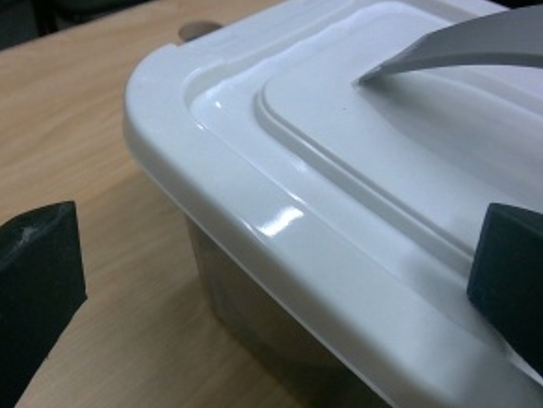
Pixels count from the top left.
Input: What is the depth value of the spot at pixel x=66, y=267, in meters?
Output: Around 0.079 m.
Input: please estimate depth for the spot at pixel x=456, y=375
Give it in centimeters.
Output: About 7.5 cm from the camera.
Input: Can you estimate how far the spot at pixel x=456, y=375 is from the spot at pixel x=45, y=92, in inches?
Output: 14.0 in
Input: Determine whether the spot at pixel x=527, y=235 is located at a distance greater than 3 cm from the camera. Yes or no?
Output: Yes
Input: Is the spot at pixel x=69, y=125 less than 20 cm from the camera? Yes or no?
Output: No
